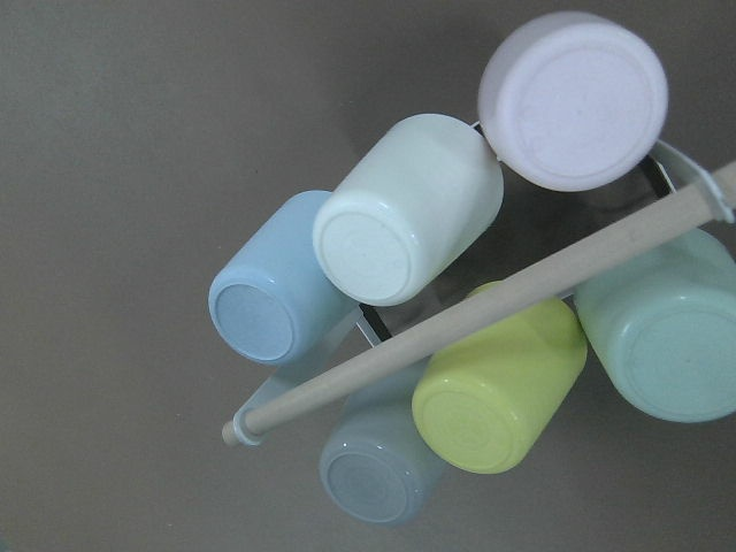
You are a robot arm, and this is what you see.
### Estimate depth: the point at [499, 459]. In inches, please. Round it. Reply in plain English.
From the viewpoint of this photo, the point at [499, 459] is 9 in away.

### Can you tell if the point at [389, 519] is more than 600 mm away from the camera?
no

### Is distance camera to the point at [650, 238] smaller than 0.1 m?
no

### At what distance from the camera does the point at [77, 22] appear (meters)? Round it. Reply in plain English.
The distance from the camera to the point at [77, 22] is 0.41 m.

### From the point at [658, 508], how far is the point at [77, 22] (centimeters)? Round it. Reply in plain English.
The segment joining the point at [658, 508] and the point at [77, 22] has a length of 58 cm.

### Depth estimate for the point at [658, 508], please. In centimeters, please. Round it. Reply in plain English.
The range from the camera to the point at [658, 508] is 40 cm.

